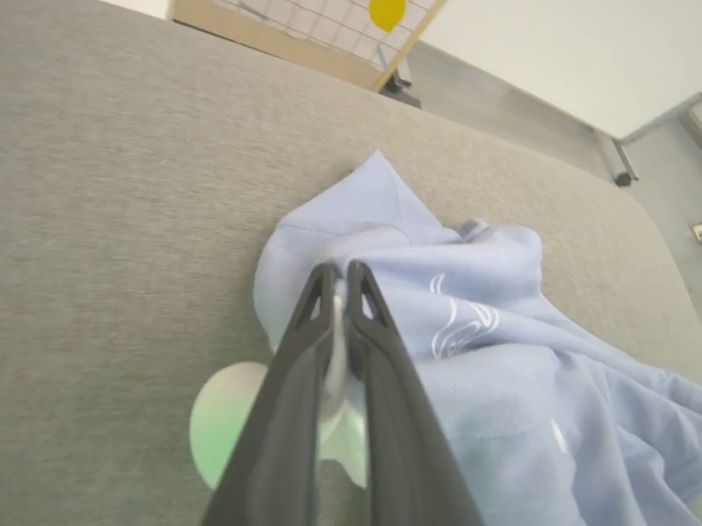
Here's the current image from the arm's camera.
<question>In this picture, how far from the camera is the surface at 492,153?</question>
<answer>35.6 centimetres</answer>
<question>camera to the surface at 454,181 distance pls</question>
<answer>29.7 centimetres</answer>
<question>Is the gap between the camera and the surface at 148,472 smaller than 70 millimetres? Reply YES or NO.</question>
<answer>NO</answer>
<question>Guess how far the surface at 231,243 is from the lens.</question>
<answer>17.5 centimetres</answer>
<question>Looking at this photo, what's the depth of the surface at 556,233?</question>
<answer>35.6 centimetres</answer>
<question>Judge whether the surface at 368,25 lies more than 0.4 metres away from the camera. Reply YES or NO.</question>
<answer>YES</answer>
